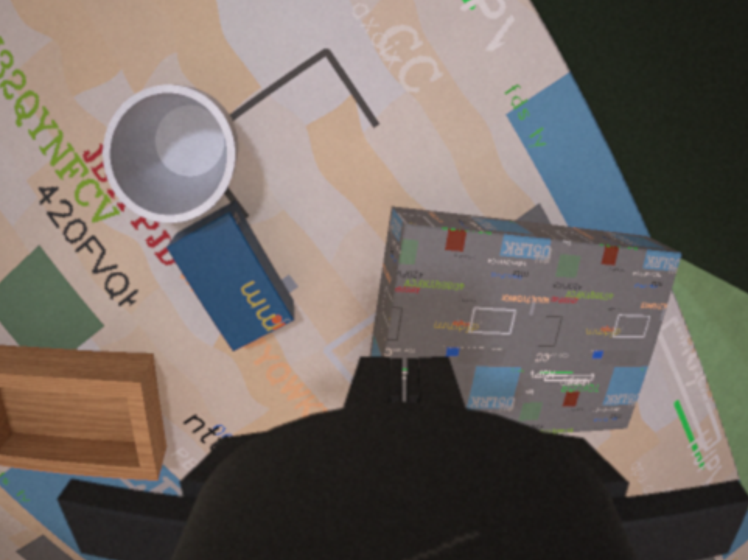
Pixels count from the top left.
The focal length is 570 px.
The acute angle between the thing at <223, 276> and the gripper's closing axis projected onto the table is 64 deg.
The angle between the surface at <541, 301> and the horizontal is 0 deg.
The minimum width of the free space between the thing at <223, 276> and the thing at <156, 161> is 1.0 cm.
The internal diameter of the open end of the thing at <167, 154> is 4.9 cm.
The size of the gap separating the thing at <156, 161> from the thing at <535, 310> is 7.8 cm.
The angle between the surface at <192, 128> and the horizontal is 0 deg.
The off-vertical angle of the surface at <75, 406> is 90 deg.
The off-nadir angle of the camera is 22 deg.
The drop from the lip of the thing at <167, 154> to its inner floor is 5.0 cm.
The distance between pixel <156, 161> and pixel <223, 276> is 6.4 cm.
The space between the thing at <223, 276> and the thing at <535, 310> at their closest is 4.3 cm.
